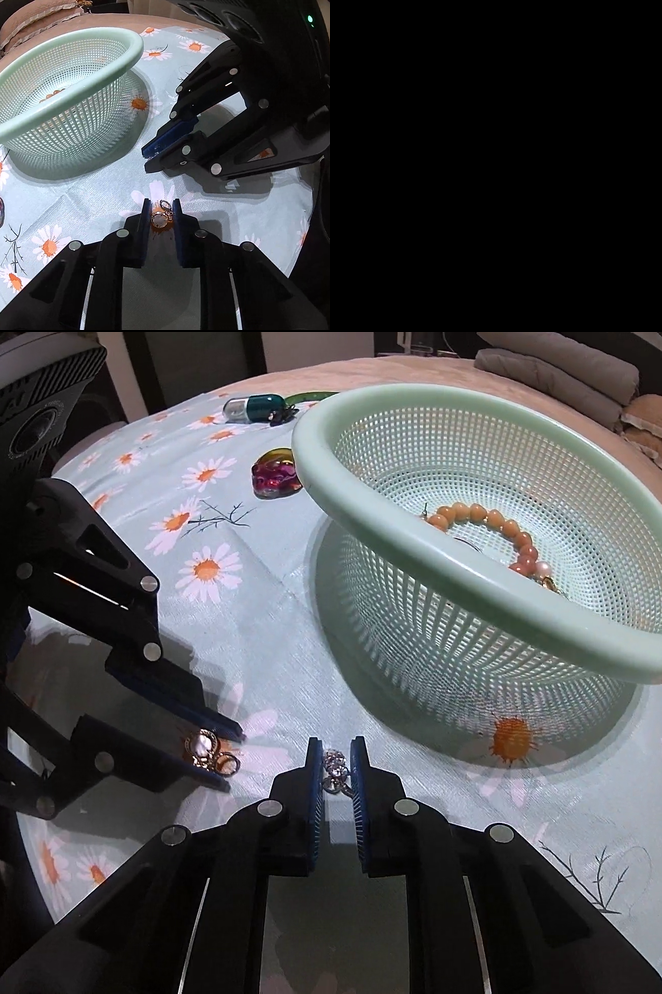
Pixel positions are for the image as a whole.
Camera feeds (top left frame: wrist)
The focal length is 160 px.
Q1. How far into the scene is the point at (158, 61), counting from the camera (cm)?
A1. 21.4 cm, roughly.

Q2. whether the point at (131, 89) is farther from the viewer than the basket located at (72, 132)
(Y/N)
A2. Y.

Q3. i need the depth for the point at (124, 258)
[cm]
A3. Maybe 6.5 cm.

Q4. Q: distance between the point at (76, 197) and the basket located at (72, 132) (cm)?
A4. About 5.5 cm.

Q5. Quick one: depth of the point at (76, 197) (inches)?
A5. Its depth is about 4.6 in.

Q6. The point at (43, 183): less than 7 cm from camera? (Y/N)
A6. N.

